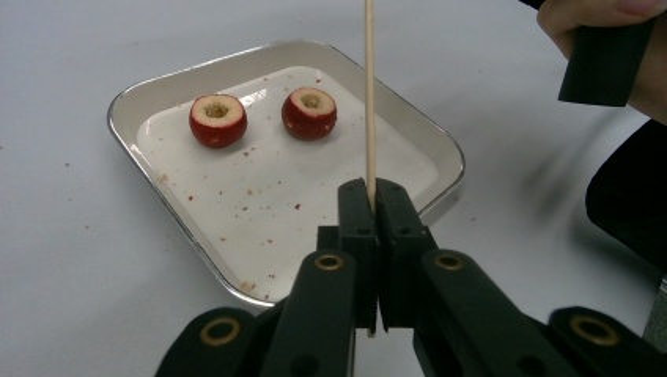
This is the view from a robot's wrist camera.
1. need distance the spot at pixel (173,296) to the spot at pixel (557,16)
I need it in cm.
19.1 cm
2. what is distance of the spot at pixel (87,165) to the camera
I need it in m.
0.168 m
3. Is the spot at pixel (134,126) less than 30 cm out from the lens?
yes
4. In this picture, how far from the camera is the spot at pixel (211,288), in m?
0.143 m
